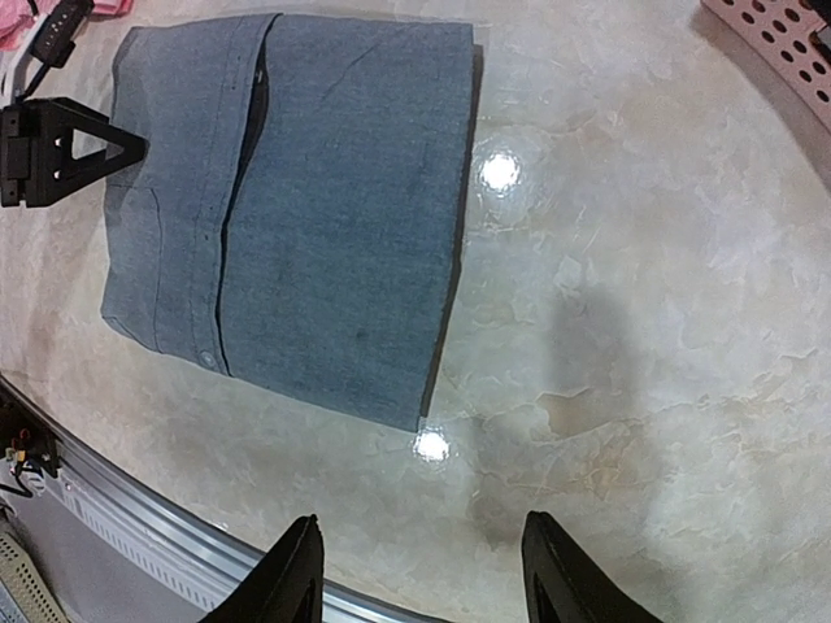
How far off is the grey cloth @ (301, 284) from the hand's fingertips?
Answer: About 168mm.
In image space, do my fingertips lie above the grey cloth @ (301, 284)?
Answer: No.
